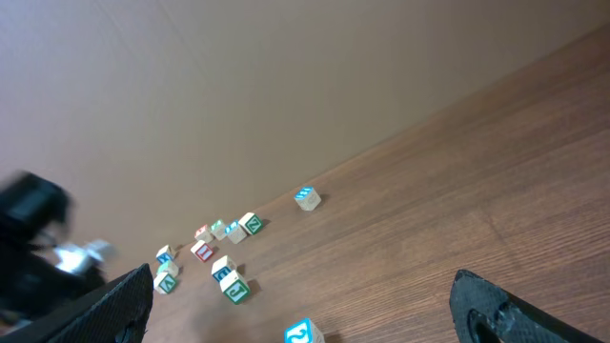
gripper approach distance the pale wooden cube at column 223, row 266 (cm) ... 31.3
the pale wooden cube at column 223, row 266 left/right from fingers (cm; use signs: + is right) ... -12.8
